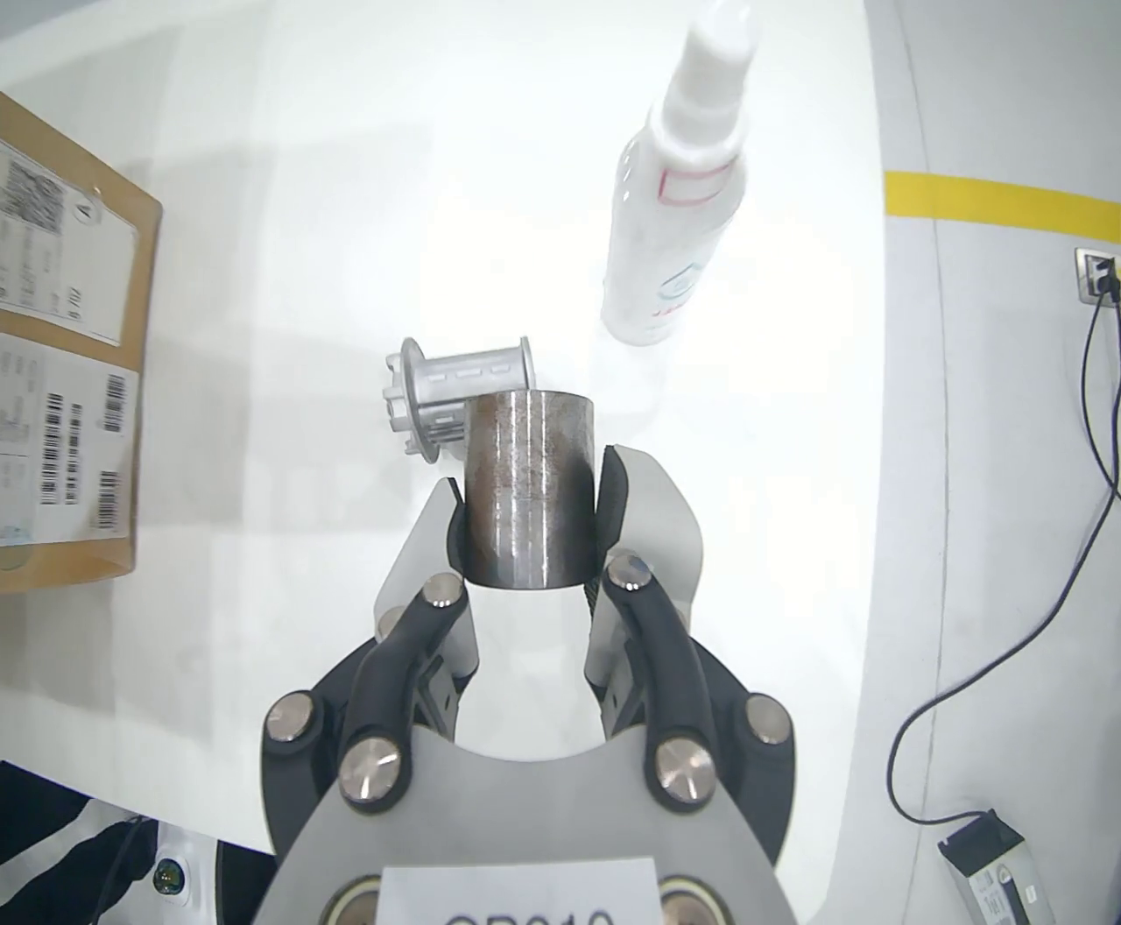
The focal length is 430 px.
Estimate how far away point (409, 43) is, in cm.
24.0
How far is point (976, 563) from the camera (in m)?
0.77
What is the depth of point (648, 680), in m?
0.07
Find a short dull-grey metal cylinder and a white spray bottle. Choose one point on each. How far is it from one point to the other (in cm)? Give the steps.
Short dull-grey metal cylinder: at (527, 470), depth ~ 10.9 cm
White spray bottle: at (679, 181), depth ~ 11.0 cm
Difference across the image ~ 8.7 cm
Depth difference = 11.0 - 10.9 = 0.1 cm
Total distance = sqrt(difference across the image**2 + depth difference**2) = sqrt(8.7**2 + 0.1**2) = 8.7 cm
